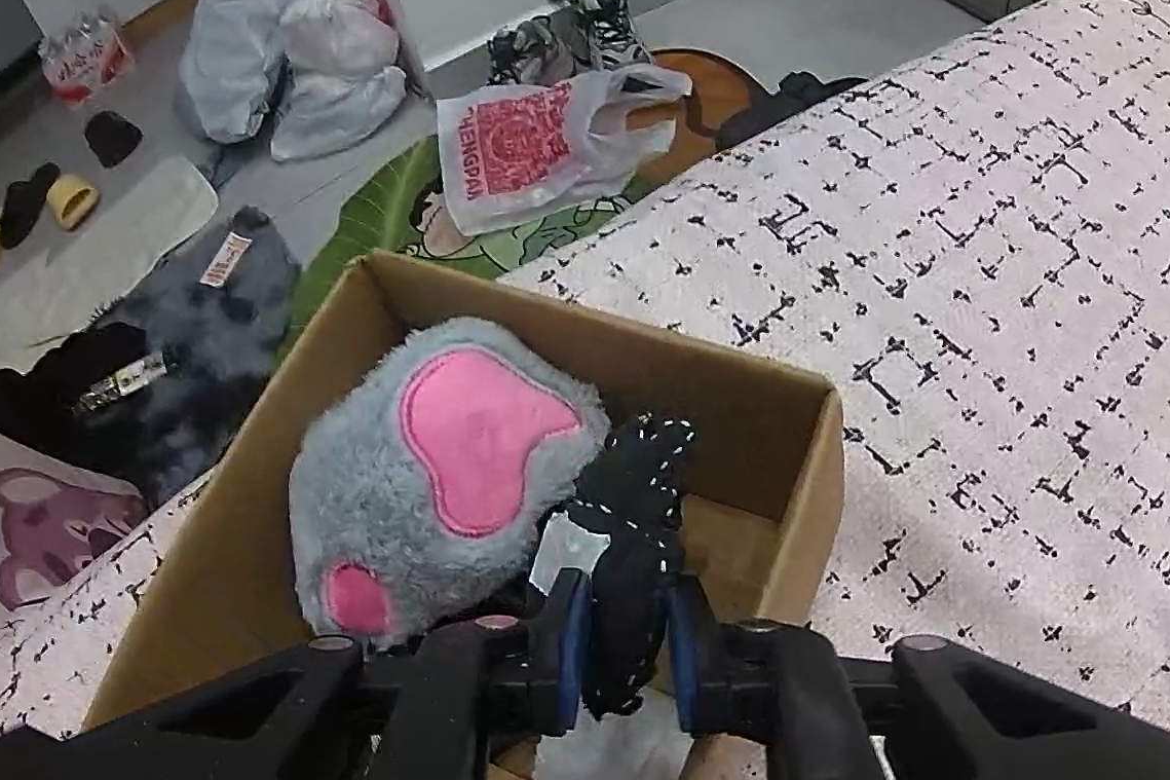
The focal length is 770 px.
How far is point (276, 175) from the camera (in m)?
1.197
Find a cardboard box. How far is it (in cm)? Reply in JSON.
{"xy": [766, 467], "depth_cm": 22.9}
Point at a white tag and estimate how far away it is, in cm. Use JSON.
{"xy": [566, 546], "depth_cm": 15.7}
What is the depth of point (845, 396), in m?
0.283
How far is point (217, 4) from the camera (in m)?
1.096
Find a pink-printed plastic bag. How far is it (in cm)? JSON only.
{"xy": [521, 152], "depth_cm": 101.5}
